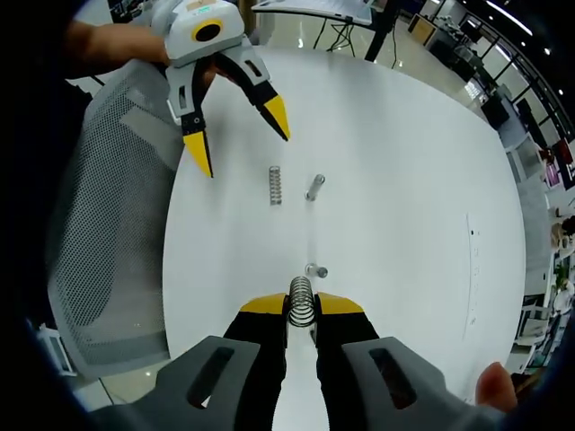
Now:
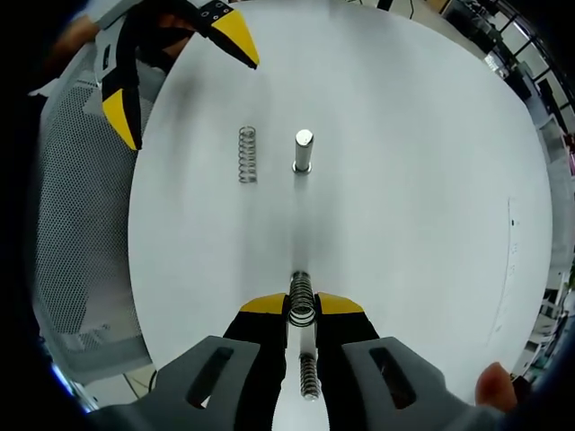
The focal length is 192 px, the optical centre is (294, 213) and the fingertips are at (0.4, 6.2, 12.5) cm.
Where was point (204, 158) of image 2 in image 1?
[242, 185]
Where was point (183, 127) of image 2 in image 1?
[219, 159]
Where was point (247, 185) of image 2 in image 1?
[275, 206]
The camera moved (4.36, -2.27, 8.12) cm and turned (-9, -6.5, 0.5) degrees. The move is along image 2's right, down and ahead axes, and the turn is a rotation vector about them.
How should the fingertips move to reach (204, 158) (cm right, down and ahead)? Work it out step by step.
Match in image 1: (242, 185)
Lens distortion: too large to triangulate
Depth by eye ~ 16.6 cm
Right of the camera ~ -8.8 cm
Down from the camera ~ -5.4 cm
Offset = (right, down, depth) - fingertips = (-8.8, -5.4, 16.6) - (0.4, 6.2, 12.5) = (-9.2, -11.6, 4.1) cm
Between the fingers? no
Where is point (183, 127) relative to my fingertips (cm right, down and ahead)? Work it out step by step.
Match in image 1: (219, 159)
Lens distortion: too large to triangulate
Depth by eye ~ 17.0 cm
Right of the camera ~ -12.2 cm
Down from the camera ~ -9.5 cm
Offset = (right, down, depth) - fingertips = (-12.2, -9.5, 17.0) - (0.4, 6.2, 12.5) = (-12.6, -15.7, 4.5) cm
Between the fingers? no
